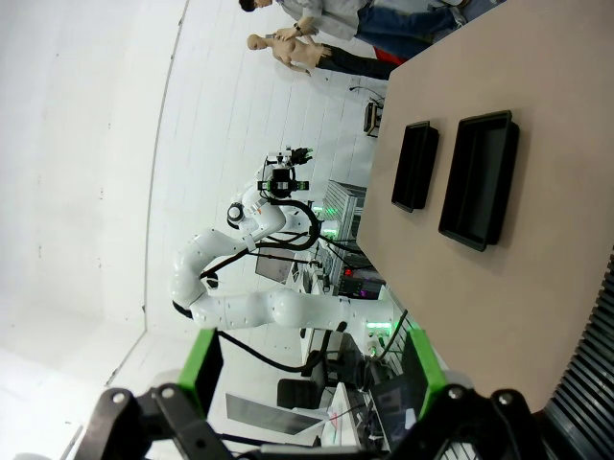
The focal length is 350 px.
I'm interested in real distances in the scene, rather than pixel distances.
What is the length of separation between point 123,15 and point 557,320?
4.567m

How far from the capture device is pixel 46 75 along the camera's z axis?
122.02 inches

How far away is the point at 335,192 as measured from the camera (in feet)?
8.338

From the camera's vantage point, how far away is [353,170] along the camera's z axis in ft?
12.101

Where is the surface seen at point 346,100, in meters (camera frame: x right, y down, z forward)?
(0.425, -1.504, 3.483)

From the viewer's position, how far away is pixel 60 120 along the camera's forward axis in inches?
129.49

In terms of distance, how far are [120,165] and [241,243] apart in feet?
10.422

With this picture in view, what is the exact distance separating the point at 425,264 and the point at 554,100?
39.0 cm

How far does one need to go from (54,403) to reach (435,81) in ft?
12.686

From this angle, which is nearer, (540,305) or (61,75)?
(540,305)

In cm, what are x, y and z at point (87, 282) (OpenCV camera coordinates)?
(-289.6, 56.6, 386.0)

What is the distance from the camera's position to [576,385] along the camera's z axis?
21.7 centimetres

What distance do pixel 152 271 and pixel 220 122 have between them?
1965 mm

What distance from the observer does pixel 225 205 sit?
147.01 inches

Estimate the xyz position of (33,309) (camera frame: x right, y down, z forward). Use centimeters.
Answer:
(-390.7, 99.4, 369.8)

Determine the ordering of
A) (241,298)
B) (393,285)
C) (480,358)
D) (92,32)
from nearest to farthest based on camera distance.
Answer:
(480,358)
(393,285)
(241,298)
(92,32)

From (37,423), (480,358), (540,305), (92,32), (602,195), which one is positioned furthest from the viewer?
(92,32)

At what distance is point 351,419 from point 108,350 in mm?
3578

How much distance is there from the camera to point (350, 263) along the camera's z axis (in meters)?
2.273

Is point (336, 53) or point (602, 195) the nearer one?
point (602, 195)

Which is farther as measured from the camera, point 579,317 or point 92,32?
point 92,32

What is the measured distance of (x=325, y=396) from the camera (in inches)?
123.77

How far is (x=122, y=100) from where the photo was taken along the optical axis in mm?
3314
